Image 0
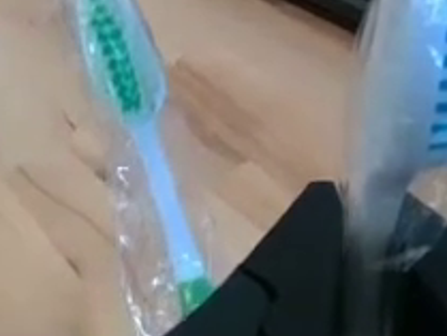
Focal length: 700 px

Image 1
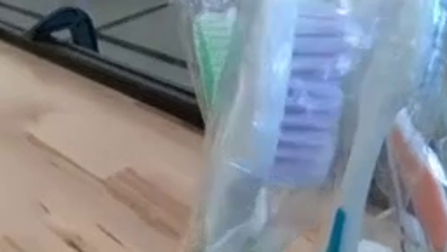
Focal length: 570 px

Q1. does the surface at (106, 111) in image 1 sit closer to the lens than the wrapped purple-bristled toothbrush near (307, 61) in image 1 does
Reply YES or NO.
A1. NO

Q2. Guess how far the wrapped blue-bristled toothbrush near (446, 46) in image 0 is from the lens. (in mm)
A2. I'd say 74 mm.

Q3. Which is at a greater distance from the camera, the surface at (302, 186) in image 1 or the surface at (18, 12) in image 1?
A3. I think the surface at (18, 12) in image 1.

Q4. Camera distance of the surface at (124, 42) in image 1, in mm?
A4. Approximately 3154 mm.

